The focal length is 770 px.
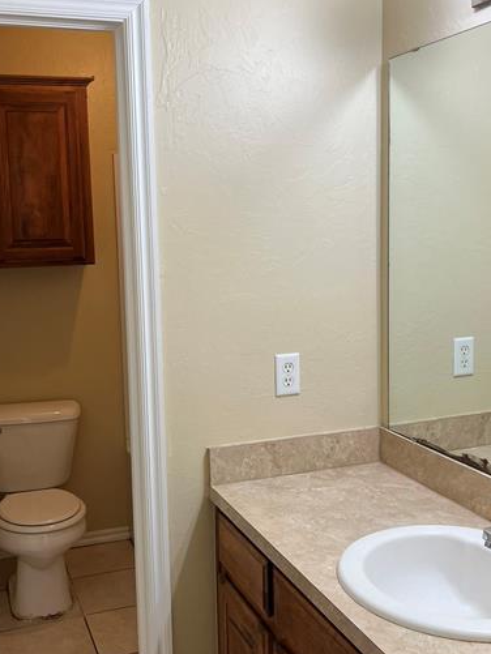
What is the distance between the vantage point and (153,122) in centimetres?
200

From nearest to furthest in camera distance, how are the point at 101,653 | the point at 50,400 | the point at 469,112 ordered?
the point at 469,112
the point at 101,653
the point at 50,400

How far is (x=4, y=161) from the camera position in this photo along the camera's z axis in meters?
3.19

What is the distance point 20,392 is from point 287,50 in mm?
2080

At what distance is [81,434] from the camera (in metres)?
3.64

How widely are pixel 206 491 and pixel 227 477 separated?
7cm

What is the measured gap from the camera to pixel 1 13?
1855mm

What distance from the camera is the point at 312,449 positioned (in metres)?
2.30

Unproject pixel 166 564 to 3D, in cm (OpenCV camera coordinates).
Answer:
(-22, 67, 219)

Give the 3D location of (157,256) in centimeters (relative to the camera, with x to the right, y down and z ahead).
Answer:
(-24, -19, 205)

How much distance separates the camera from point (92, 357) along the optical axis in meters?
3.60

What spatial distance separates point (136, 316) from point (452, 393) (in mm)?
875

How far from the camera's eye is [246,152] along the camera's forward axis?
6.95 feet

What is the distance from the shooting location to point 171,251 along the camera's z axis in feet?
6.82

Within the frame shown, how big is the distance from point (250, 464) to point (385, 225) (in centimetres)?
81

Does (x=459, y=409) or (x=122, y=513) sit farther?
(x=122, y=513)

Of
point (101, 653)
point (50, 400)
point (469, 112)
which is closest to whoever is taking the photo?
point (469, 112)

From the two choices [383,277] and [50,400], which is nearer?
[383,277]

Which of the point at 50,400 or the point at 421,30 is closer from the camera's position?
the point at 421,30

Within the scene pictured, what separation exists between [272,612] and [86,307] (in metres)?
2.03

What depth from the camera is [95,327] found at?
11.8 feet

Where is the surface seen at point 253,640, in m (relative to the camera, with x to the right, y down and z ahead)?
(0.02, 0.80, 2.00)

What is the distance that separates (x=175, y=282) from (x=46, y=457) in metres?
1.62
